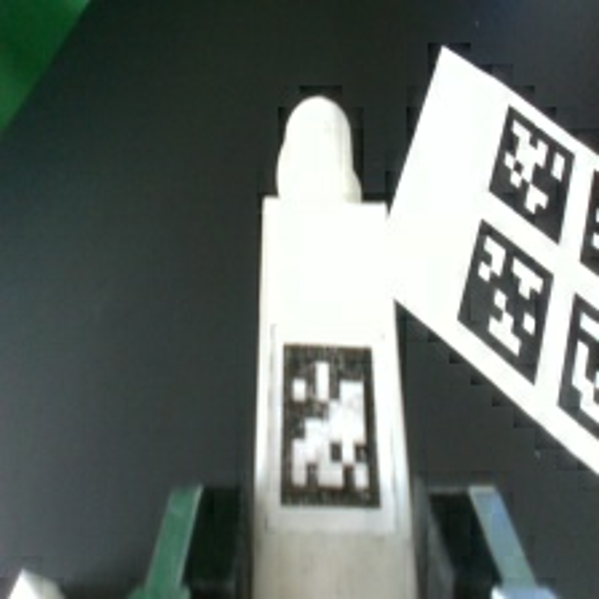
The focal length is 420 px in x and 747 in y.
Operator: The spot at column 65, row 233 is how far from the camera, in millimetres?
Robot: 260 mm
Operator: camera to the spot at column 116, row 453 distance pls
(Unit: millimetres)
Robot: 226 mm
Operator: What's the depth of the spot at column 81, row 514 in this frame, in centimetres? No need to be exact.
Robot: 22 cm
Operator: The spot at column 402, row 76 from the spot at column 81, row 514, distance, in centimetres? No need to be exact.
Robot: 26 cm
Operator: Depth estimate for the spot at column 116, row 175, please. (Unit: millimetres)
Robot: 275 mm
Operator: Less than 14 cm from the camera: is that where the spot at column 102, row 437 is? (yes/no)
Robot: no
